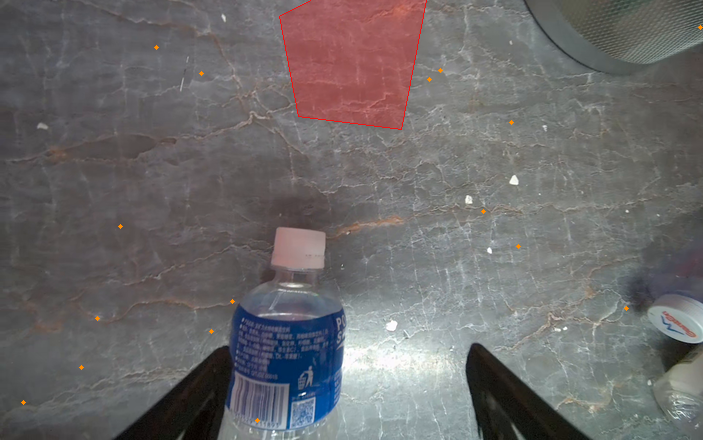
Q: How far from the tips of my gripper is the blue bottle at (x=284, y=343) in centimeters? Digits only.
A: 3.6
